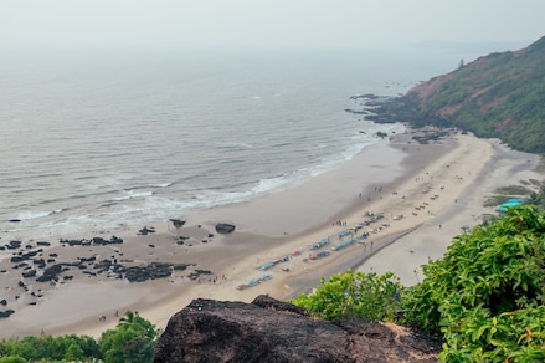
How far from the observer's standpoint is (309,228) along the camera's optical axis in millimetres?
51968

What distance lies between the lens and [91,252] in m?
44.3

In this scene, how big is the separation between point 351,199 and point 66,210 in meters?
32.7

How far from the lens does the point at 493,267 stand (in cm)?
798

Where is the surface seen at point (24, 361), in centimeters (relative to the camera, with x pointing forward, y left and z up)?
(2462, 1288, -931)

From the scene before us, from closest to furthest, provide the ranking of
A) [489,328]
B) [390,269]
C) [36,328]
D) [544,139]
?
[489,328] < [36,328] < [390,269] < [544,139]

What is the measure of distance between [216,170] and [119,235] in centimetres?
2251

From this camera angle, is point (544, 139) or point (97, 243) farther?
point (544, 139)

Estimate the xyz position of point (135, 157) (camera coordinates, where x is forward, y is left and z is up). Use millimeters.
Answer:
(70434, 19580, 3448)

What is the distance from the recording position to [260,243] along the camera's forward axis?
48243mm

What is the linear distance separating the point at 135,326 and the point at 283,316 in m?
24.7

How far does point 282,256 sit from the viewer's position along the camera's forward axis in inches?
1775

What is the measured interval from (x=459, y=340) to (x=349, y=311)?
320 cm

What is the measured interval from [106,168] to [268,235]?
27.5 m

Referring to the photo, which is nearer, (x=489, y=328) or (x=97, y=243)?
(x=489, y=328)

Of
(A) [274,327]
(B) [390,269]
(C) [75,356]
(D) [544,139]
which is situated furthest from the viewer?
(D) [544,139]

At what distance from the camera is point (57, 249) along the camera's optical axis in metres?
44.6

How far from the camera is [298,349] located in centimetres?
778

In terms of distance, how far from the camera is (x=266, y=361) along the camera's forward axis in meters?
7.58

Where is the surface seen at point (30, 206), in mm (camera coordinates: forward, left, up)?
(52373, 26304, -2754)

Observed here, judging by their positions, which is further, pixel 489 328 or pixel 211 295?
pixel 211 295

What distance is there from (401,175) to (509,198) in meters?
14.1

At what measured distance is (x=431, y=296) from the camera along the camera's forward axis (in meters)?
9.25
